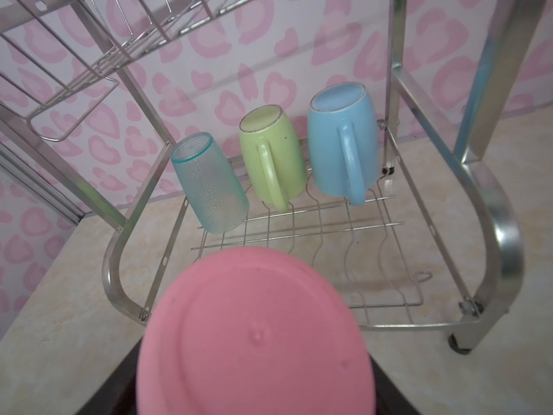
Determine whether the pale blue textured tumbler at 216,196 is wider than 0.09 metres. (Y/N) N
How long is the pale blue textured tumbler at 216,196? 0.128 metres
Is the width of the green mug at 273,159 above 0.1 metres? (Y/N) N
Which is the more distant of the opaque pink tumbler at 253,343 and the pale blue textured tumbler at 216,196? the pale blue textured tumbler
